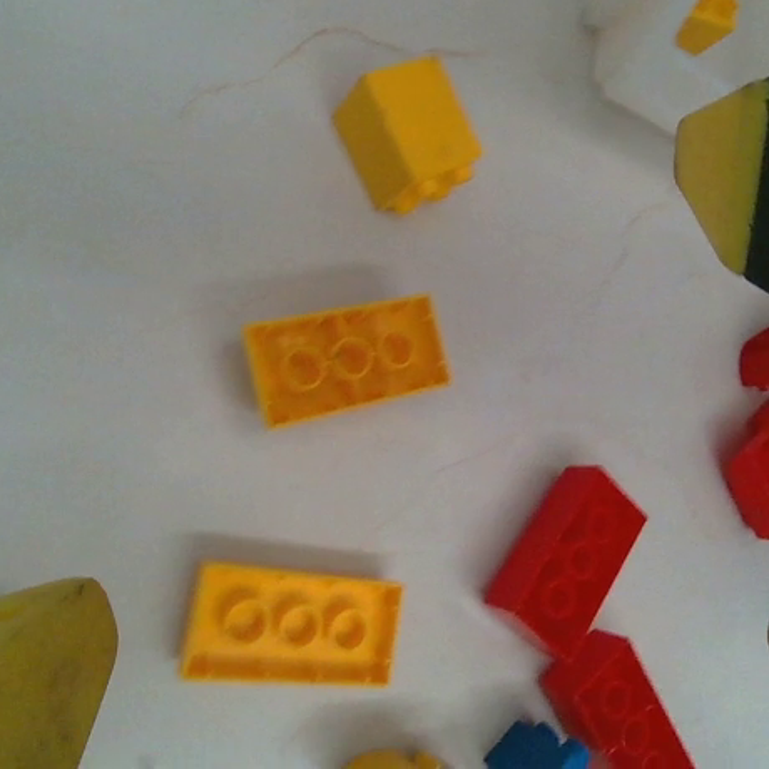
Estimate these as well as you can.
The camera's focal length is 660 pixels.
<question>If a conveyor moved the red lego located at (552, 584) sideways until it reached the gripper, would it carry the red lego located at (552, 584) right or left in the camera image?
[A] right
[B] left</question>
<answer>B</answer>
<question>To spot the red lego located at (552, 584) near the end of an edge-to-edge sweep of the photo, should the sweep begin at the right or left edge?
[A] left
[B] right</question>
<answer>A</answer>
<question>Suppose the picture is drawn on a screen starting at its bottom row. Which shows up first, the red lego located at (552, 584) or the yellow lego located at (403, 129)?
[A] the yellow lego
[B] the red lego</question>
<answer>B</answer>
